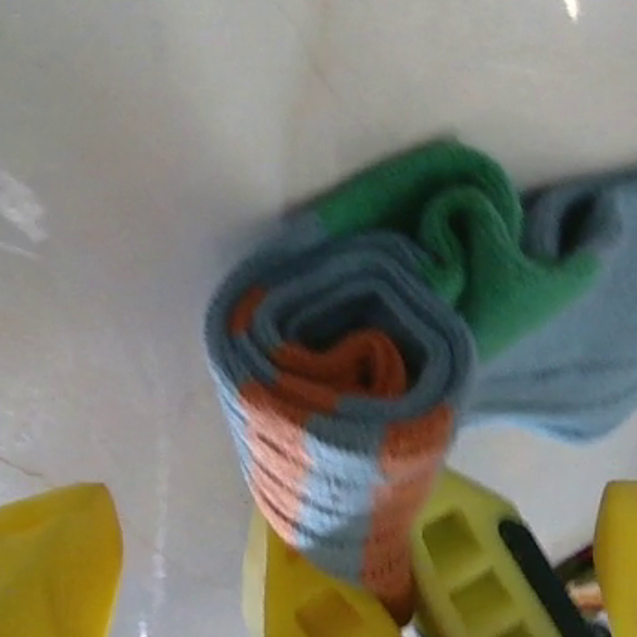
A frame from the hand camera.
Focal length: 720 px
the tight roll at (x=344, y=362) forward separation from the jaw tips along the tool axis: 21 mm
